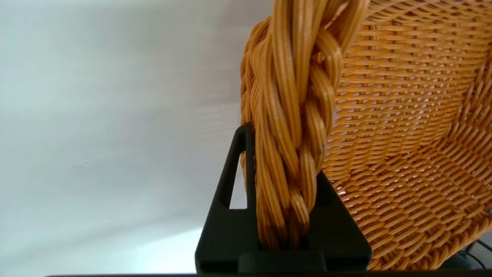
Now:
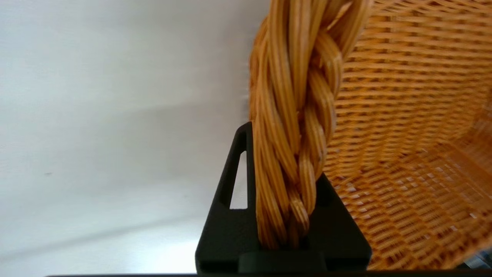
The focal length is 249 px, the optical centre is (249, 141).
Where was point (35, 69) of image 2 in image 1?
[74, 77]
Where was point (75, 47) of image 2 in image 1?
[106, 59]
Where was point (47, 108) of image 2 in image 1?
[79, 108]
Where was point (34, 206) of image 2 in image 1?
[58, 196]
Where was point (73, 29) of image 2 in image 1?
[106, 46]
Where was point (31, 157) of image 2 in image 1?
[61, 151]
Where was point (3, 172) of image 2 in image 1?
[37, 165]
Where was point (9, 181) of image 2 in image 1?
[40, 172]
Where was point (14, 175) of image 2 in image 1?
[45, 167]
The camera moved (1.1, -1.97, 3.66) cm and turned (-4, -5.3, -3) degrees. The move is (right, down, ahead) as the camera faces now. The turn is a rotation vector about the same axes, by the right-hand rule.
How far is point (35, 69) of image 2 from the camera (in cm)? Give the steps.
Same point in image 1: (74, 77)
Lens distortion: small
Without the rotation = (74, 77) rotated by (4, 5.3, 3) degrees = (107, 54)
Disparity in x = 107 - 35 = 72 px
Pixels from centre = 107 - 249 = -142 px
Depth = (focal length * move right - pixels from centre * move ahead) / disparity = (249 * 1.1 - (-142) * 3.66) / 72 = (273.9 - (-519.72)) / 72 = 793.62 / 72 = 11.0 cm
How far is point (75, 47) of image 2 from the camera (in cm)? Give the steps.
Same point in image 1: (106, 59)
Lens distortion: small
Without the rotation = (106, 59) rotated by (4, 5.3, 3) degrees = (137, 37)
Disparity in x = 137 - 75 = 62 px
Pixels from centre = 137 - 249 = -112 px
Depth = (focal length * move right - pixels from centre * move ahead) / disparity = (249 * 1.1 - (-112) * 3.66) / 62 = (273.9 - (-409.92)) / 62 = 683.82 / 62 = 11.0 cm
